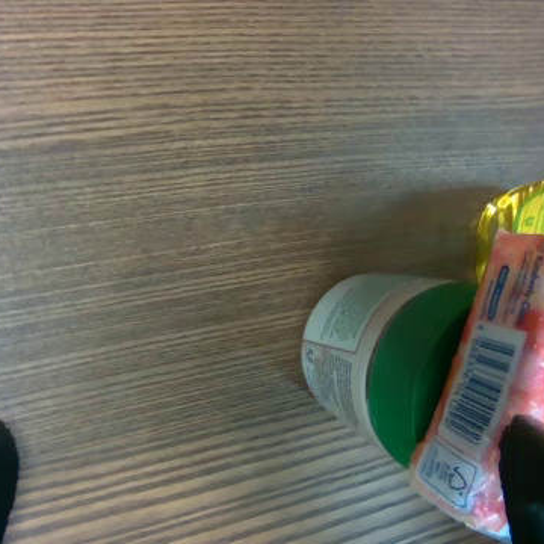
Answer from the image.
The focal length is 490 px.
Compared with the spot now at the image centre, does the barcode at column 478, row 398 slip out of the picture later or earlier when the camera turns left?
earlier

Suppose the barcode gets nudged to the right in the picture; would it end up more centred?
no

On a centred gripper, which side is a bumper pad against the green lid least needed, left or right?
left

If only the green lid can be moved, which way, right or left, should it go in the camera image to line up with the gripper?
left

